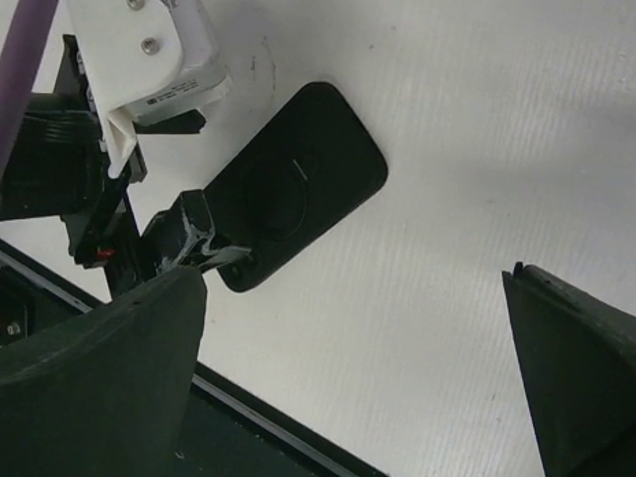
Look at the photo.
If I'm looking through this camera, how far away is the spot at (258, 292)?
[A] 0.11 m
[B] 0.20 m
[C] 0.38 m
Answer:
C
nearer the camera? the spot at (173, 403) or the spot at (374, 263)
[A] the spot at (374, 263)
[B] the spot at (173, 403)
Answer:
B
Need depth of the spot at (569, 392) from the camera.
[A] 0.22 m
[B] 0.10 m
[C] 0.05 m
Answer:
B
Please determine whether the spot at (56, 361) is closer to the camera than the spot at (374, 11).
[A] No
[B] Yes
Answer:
B
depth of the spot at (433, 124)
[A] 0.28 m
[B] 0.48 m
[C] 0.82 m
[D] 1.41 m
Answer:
A
